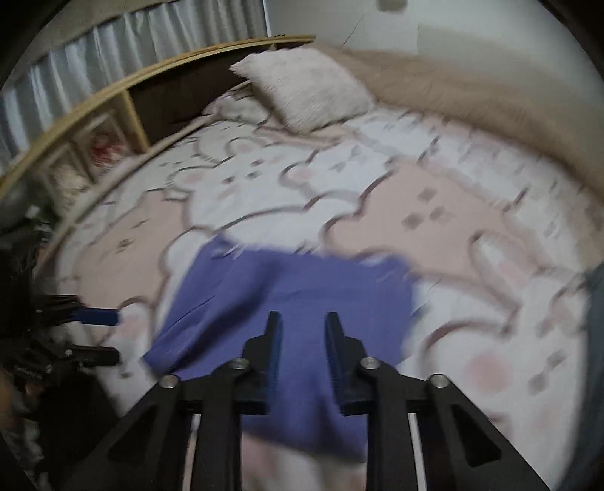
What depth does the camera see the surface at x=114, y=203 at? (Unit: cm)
Approximately 43.6 cm
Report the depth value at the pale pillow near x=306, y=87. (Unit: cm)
Approximately 53.5 cm
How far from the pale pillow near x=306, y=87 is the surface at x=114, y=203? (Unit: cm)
Approximately 61.2 cm
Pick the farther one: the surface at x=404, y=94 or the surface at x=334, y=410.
The surface at x=404, y=94
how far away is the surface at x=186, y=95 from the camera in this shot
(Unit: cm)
Approximately 58.9 cm
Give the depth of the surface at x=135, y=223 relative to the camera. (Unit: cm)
Approximately 38.1 cm
